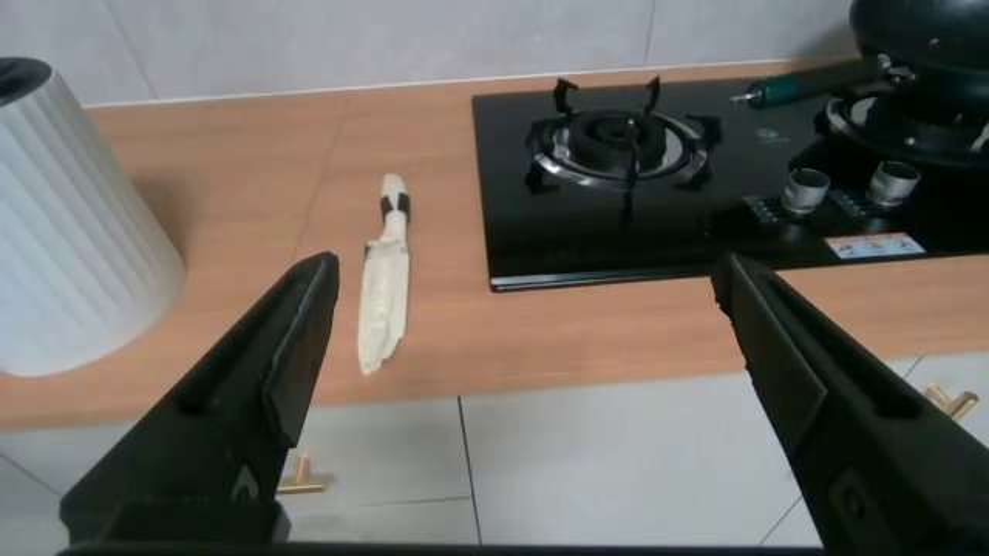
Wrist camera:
The distance from the camera to the holder @ (70, 232) is thirty-six centimetres.
From the lens, the knife @ (387, 278) is about forty-one centimetres away.
To fit around the knife @ (387, 278), the fingers should spread four centimetres.
